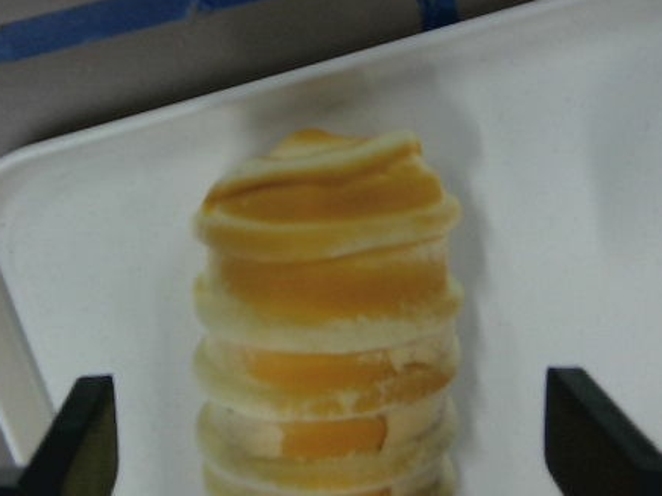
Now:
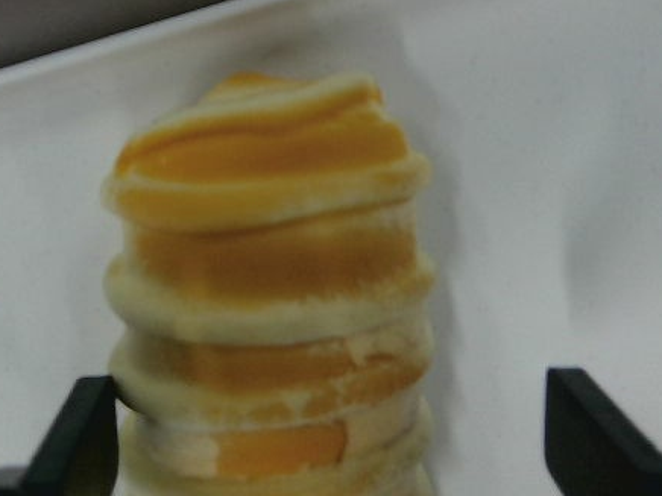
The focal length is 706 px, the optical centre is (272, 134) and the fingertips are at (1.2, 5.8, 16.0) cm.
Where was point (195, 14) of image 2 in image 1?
[268, 80]
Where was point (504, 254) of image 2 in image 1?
[523, 277]
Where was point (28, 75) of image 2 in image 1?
[130, 127]
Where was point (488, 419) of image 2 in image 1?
[505, 417]
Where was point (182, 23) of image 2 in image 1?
[258, 87]
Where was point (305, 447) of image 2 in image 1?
[353, 436]
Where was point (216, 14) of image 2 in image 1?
[286, 80]
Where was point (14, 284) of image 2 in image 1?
[111, 292]
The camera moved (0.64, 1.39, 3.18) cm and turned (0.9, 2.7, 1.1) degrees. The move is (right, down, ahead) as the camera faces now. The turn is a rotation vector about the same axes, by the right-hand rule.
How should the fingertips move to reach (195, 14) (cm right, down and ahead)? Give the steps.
Same point in image 1: (268, 80)
Lens distortion: small
Without the rotation = (268, 80) rotated by (-0.9, -2.7, -1.1) degrees = (234, 91)
Disparity in y = 91 - 14 = 77 px
Pixels from centre = 91 - 134 = -43 px
Depth = (focal length · move down - pixels from centre · move ahead) / disparity = (706 · 1.39 - (-43) · 3.18) / 77 = (981.34 - (-136.74)) / 77 = 1118.08 / 77 = 14.5 cm
Right of the camera = (x - centre x) · depth / focal length = (195 - 272) · 14.5 / 706 = -1.6 cm
Down from the camera = (y - centre y) · depth / focal length = (14 - 134) · 14.5 / 706 = -2.5 cm
Offset = (right, down, depth) - fingertips = (-1.6, -2.5, 14.5) - (1.2, 5.8, 16.0) = (-2.8, -8.3, -1.5) cm
Between the fingers? no
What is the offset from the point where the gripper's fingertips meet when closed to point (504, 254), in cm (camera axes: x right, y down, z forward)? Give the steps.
Same point in image 1: (523, 277)
Lens distortion: small
Without the rotation = (523, 277) rotated by (-0.9, -2.7, -1.1) degrees = (490, 282)
Disparity in y = 282 - 254 = 28 px
Pixels from centre = 282 - 134 = 148 px
Depth = (focal length · move down - pixels from centre · move ahead) / disparity = (706 · 1.39 - 148 · 3.18) / 28 = (981.34 - 470.64) / 28 = 510.7 / 28 = 18.2 cm
Right of the camera = (x - centre x) · depth / focal length = (504 - 272) · 18.2 / 706 = 6.0 cm
Down from the camera = (y - centre y) · depth / focal length = (254 - 134) · 18.2 / 706 = 3.1 cm
Offset = (right, down, depth) - fingertips = (6.0, 3.1, 18.2) - (1.2, 5.8, 16.0) = (4.8, -2.7, 2.2) cm
Between the fingers? no
